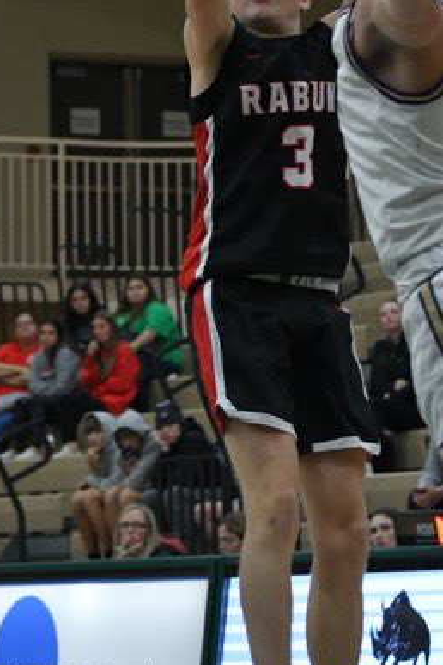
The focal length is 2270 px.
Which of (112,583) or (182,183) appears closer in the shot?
(112,583)

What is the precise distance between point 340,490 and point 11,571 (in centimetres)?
554

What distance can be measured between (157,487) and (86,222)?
674 cm

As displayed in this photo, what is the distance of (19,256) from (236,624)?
12989 millimetres

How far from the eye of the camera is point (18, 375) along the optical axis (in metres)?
19.3

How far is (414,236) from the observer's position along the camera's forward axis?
4.70m

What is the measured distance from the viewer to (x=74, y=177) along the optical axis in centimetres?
2149

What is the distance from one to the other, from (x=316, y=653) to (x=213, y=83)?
4.66 ft

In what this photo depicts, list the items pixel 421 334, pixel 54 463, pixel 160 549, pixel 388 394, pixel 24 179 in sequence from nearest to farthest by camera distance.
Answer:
pixel 421 334 → pixel 160 549 → pixel 388 394 → pixel 54 463 → pixel 24 179

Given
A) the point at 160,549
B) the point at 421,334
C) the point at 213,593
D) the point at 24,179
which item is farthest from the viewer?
the point at 24,179

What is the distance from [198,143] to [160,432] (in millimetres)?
9654

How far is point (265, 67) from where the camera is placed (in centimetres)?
560

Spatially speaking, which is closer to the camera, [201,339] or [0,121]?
[201,339]

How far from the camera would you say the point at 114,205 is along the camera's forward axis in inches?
874

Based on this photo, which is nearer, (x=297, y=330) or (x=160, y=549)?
(x=297, y=330)

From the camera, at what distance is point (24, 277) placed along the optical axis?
21934 mm

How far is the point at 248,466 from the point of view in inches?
215

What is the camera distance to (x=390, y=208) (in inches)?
186

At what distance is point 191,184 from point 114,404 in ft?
18.5

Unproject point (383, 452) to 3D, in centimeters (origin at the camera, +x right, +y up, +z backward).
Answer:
(106, -79, -1492)

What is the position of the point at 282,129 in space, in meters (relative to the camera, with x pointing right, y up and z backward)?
(0.15, 0.50, -5.61)

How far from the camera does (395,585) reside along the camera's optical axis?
933 cm

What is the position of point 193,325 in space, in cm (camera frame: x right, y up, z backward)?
(-7, 2, -560)
